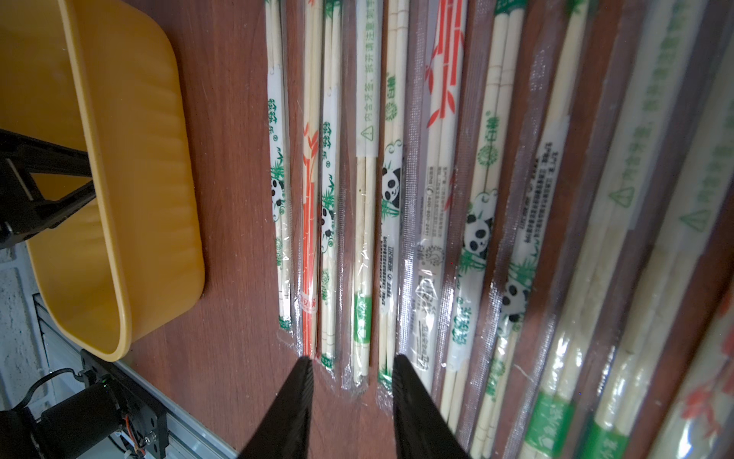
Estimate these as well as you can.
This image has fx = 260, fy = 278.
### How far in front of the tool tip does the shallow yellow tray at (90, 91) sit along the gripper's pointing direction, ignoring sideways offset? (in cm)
Roughly 8.6 cm.

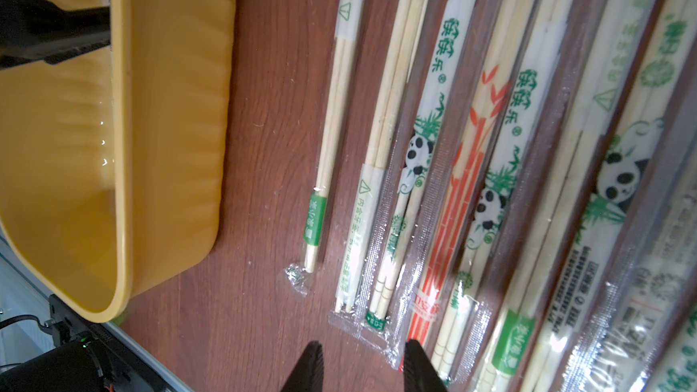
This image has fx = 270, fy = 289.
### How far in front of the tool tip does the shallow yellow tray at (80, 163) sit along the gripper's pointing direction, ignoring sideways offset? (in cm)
Roughly 13.9 cm.

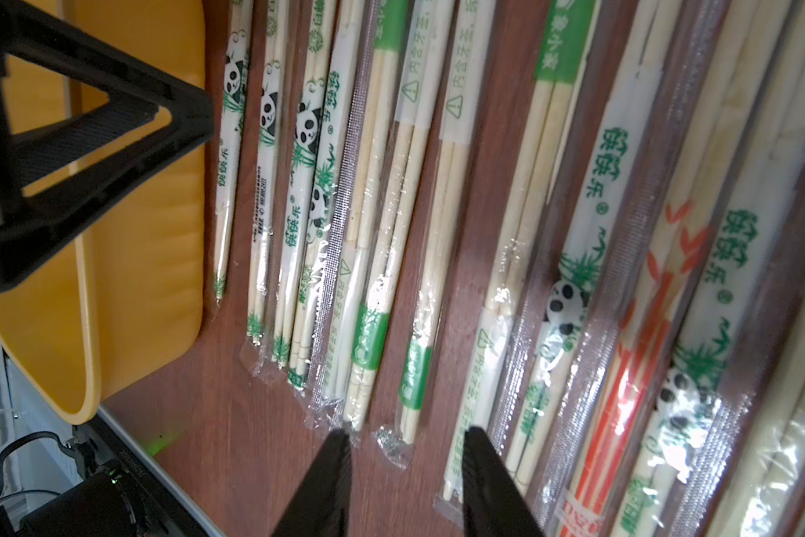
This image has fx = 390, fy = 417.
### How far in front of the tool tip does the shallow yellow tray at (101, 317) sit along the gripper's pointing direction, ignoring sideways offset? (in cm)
Roughly 7.8 cm.

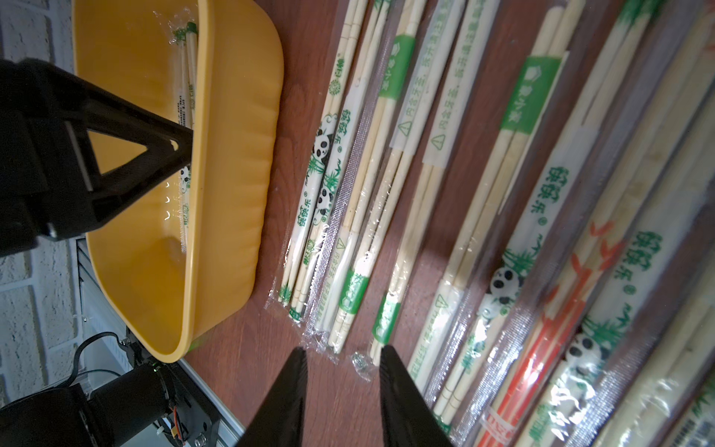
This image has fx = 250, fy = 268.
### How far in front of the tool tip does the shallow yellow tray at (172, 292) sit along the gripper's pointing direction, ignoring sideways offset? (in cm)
Roughly 11.2 cm.

